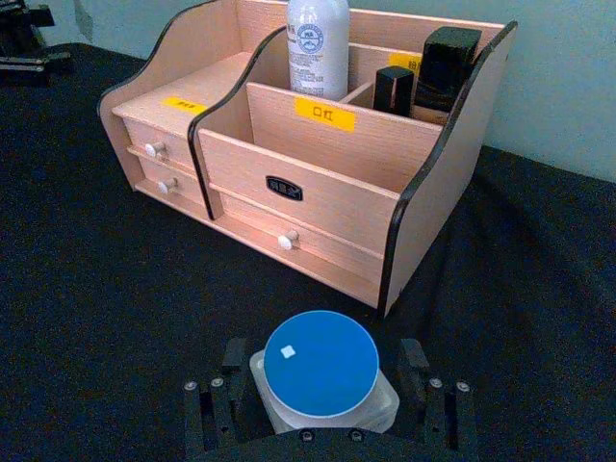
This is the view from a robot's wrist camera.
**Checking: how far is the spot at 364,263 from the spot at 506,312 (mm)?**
99 millimetres

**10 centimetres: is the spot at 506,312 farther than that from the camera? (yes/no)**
Yes

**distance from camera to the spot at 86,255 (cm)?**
31.2 centimetres

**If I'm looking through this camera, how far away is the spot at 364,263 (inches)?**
10.1 inches

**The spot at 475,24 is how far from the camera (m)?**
0.280 metres

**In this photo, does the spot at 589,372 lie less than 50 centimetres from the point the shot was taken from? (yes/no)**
Yes

